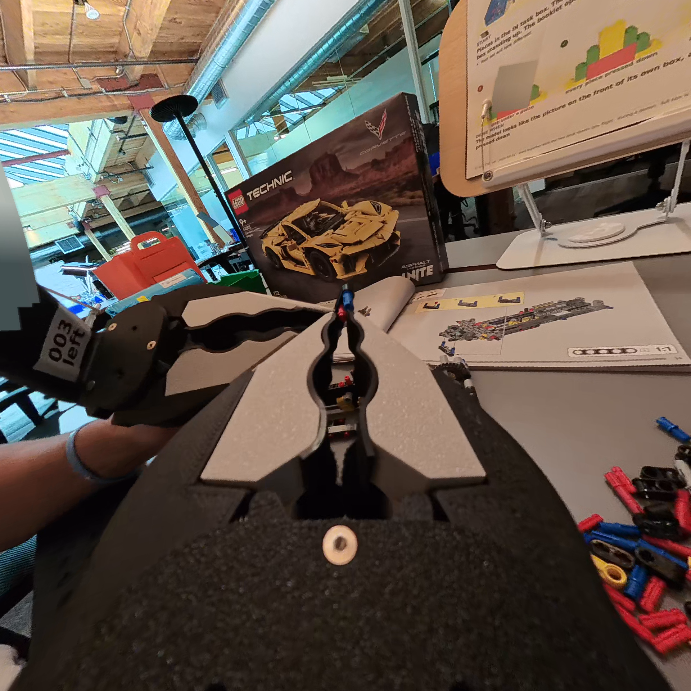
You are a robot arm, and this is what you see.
nearer item, point (554, 208) vs the instruction stand at (598, 239) ... The instruction stand at (598, 239)
which farther the open booklet at (523, 329) or point (299, 101) ... Point (299, 101)
farther target (point (590, 67), point (249, 234)) ... Point (249, 234)
